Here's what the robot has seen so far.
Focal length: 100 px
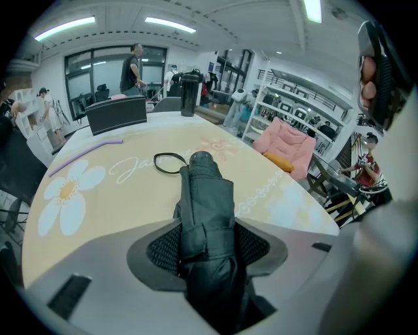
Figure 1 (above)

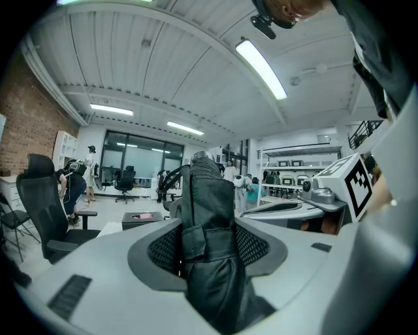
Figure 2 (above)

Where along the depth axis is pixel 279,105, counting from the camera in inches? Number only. 72.6
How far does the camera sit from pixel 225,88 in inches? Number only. 67.4
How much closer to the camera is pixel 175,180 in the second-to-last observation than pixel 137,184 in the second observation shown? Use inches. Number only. 136.4
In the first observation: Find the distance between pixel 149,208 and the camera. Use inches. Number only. 4.4
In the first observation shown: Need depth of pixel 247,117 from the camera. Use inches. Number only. 118.6
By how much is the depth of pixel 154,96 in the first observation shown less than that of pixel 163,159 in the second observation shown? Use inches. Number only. 49.6
